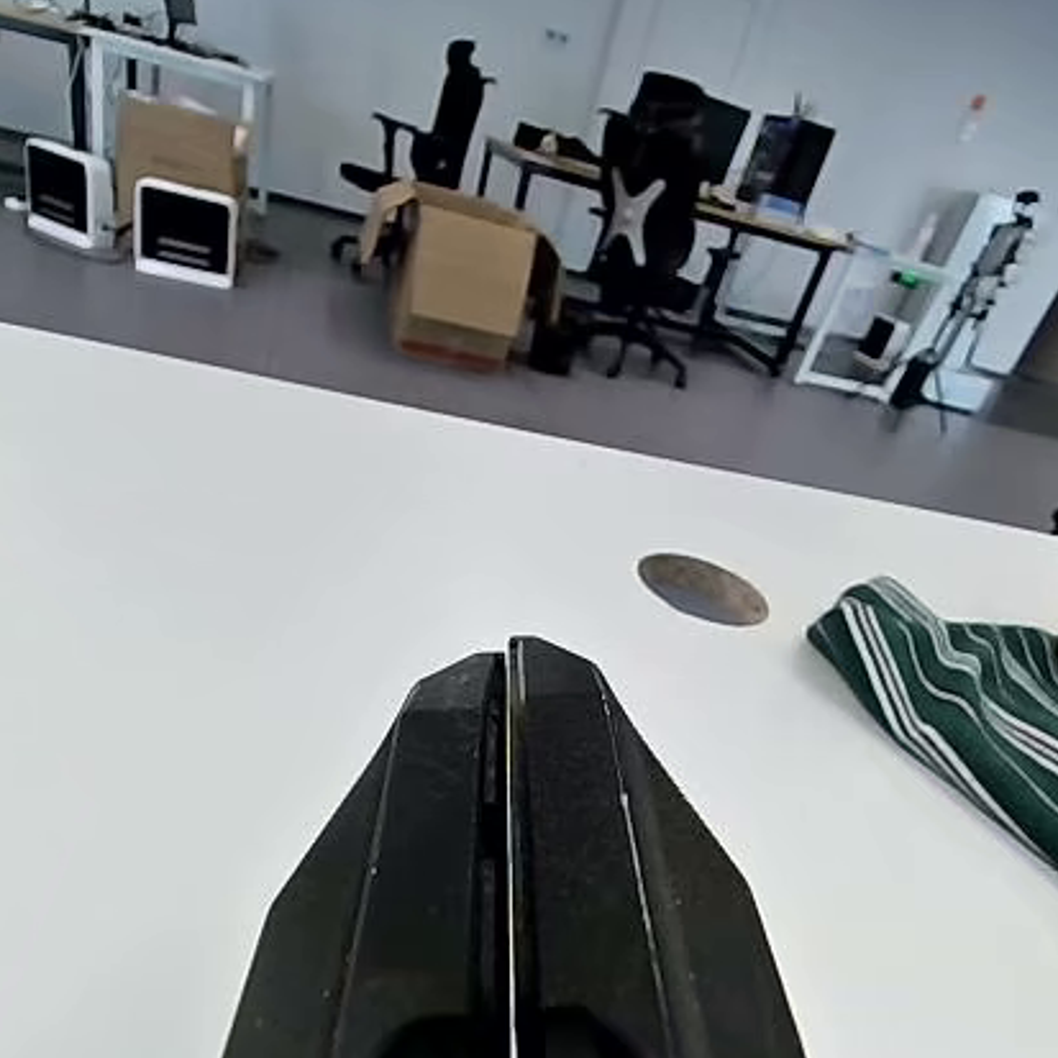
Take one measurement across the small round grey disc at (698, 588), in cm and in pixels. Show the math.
Real size ≈ 6.1 cm
Opposite edges: (638, 568), (770, 612)
Size in the image = √((770 - 638)² + (612 - 568)²) = 139 px
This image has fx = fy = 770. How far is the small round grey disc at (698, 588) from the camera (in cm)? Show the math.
Distance = focal length × real size / size in the image = 770 × 6.1 / 139 = 33.8 cm
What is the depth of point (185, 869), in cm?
17.7
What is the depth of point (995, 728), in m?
0.274
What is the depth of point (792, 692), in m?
0.296
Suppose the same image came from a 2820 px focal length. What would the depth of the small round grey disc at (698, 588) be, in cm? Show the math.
Distance = focal length × real size / size in the image = 2820 × 6.1 / 139 = 123.8 cm
